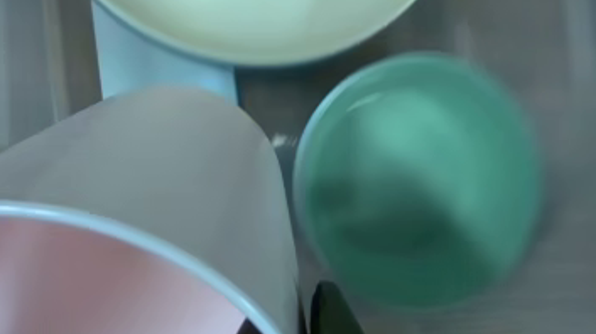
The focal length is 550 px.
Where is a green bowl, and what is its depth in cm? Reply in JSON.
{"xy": [416, 164], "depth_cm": 30.4}
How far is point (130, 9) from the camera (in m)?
0.246
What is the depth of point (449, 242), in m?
0.292
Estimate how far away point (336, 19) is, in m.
0.274
